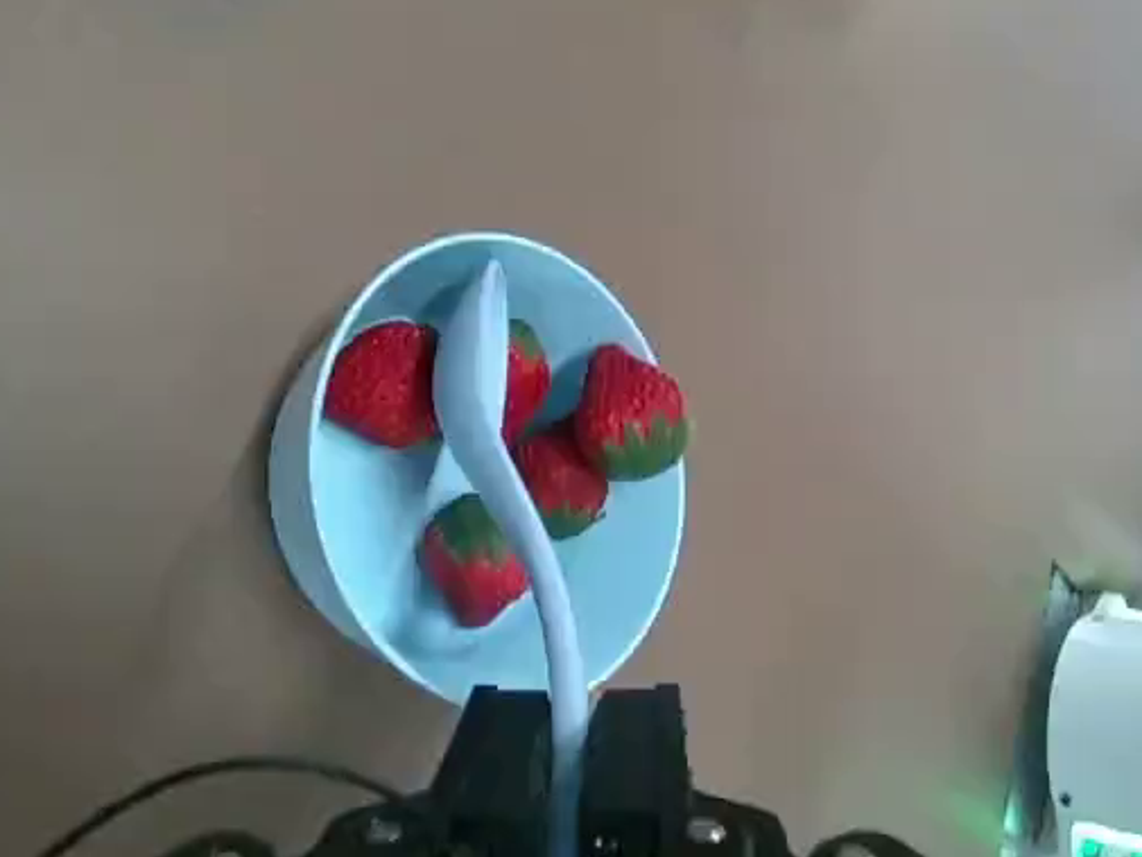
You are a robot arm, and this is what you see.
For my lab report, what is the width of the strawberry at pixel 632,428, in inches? 1.2
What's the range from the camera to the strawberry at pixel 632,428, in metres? 0.234
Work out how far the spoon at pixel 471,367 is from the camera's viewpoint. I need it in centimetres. 20.8
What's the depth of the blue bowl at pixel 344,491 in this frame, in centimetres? 22.8
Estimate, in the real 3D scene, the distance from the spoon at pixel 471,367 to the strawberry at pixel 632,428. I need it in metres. 0.048
